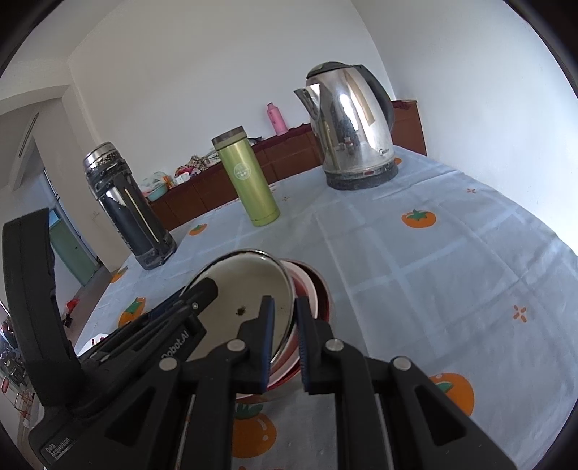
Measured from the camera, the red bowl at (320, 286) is 15.5 centimeters away.
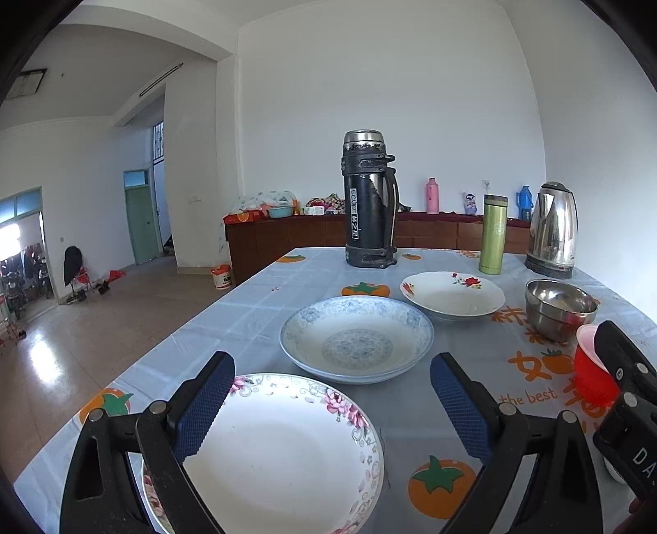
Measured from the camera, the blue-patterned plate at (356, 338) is 30.9 centimeters away.
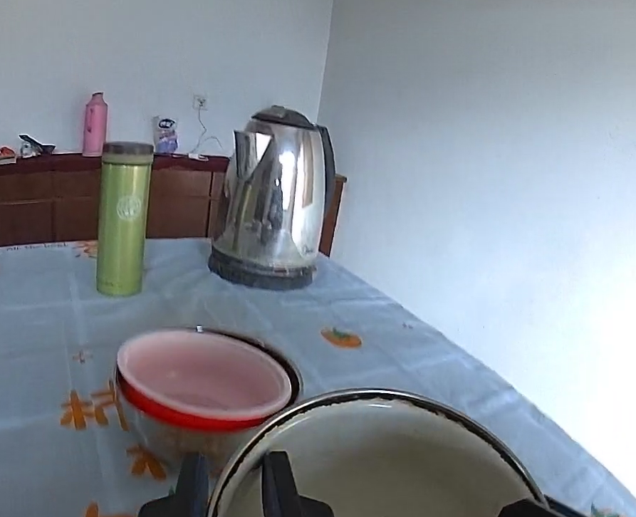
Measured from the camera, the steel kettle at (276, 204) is 59.6 centimeters away.
